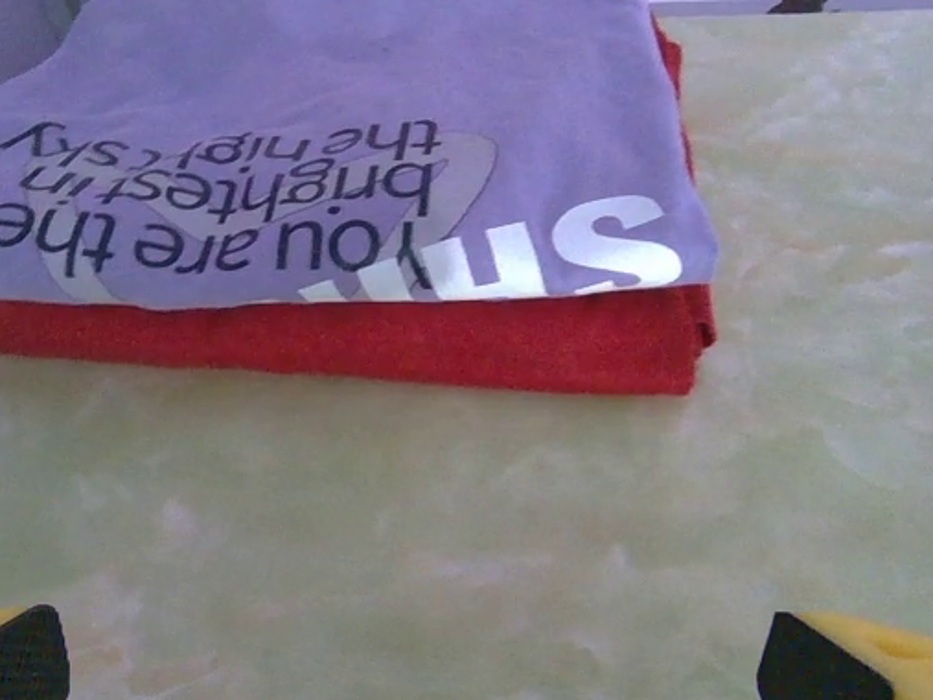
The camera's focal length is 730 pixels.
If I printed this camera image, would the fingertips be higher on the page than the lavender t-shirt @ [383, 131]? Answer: No.
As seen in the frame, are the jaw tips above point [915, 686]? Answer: Yes.
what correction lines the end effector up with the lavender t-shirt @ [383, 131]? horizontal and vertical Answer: 0.9 centimetres left and 3.2 centimetres up.
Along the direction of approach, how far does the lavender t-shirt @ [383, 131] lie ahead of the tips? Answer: 14.8 centimetres from the fingertips.
